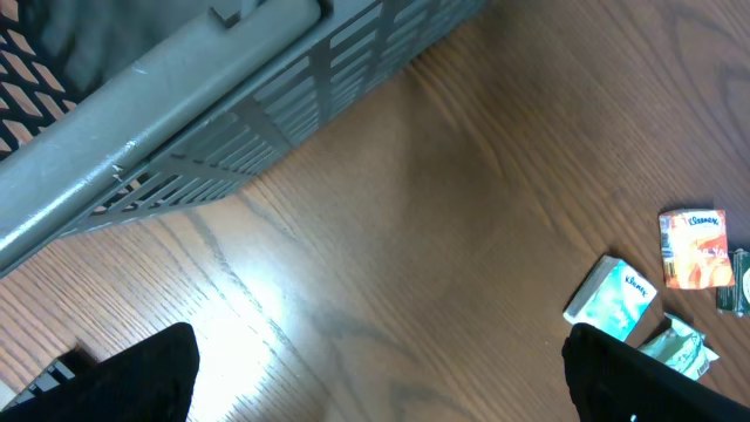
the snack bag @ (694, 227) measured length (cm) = 7.5
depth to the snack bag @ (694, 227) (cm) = 35.4
